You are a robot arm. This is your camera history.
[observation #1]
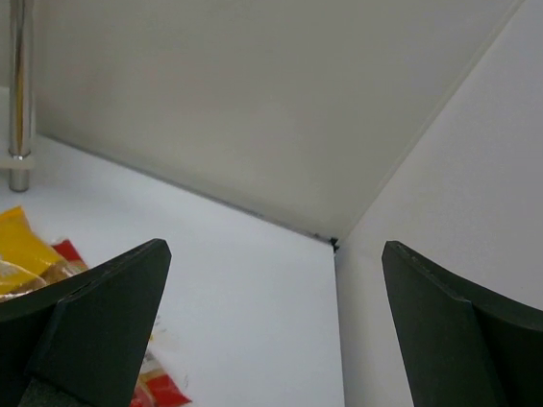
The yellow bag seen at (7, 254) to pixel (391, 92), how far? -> 601mm.
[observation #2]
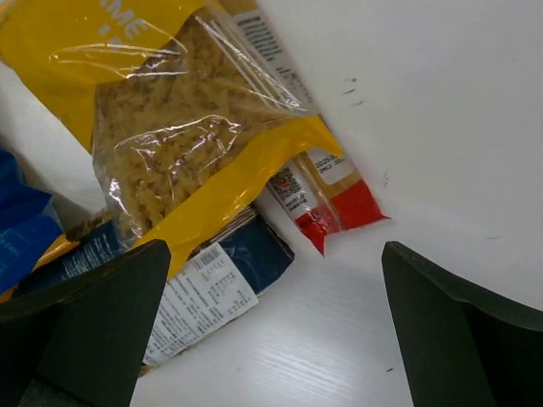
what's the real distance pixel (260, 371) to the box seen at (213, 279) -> 122mm.
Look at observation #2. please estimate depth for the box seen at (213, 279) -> 294mm.
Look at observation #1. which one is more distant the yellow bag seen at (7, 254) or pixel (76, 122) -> Pixel (76, 122).
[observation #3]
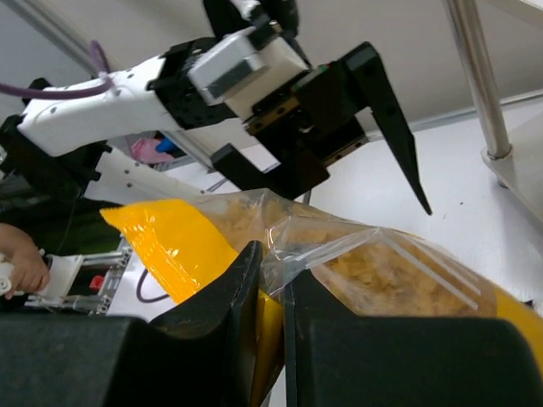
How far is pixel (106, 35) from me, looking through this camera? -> 708mm.
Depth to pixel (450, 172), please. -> 576mm.
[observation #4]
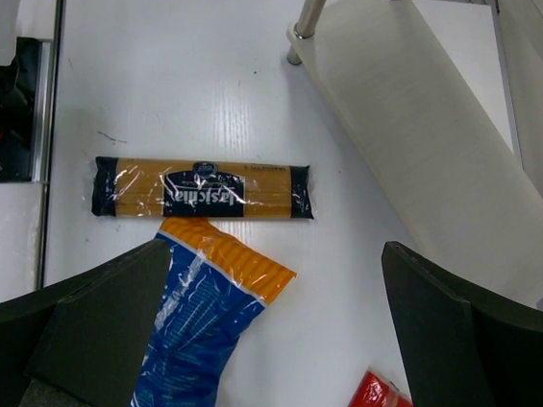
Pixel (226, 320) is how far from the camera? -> 446mm.
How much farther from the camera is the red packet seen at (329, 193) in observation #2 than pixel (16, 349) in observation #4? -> 237mm.
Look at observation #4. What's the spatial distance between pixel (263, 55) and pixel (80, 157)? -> 302mm.
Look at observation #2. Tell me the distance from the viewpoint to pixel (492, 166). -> 353mm.
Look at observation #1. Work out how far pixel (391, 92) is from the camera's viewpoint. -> 641mm.
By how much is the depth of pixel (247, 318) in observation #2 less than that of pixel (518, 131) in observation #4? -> 265mm.
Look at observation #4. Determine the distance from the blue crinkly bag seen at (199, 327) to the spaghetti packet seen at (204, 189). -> 172mm.
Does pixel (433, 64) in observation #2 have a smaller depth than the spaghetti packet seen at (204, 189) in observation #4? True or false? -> True.
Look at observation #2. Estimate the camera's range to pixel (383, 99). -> 348mm.
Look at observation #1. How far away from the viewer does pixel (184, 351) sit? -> 511mm.
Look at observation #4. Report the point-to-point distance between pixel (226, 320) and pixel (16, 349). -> 392mm.
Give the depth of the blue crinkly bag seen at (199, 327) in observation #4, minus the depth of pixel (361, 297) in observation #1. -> -241mm.
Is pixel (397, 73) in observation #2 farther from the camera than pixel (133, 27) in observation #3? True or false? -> False.
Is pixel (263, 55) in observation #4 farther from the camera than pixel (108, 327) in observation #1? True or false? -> True.
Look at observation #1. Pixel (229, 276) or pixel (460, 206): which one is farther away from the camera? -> Pixel (229, 276).
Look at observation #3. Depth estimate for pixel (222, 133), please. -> 895mm.
